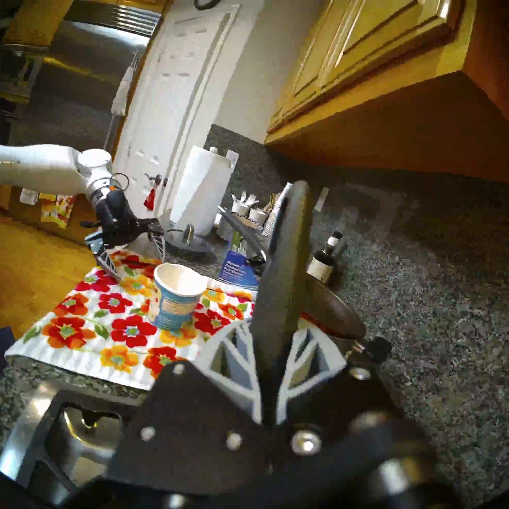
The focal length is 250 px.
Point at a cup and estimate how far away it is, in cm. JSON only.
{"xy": [170, 315], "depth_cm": 38.8}
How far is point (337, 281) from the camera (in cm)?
79.7
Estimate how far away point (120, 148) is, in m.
1.928
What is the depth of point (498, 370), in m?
0.295
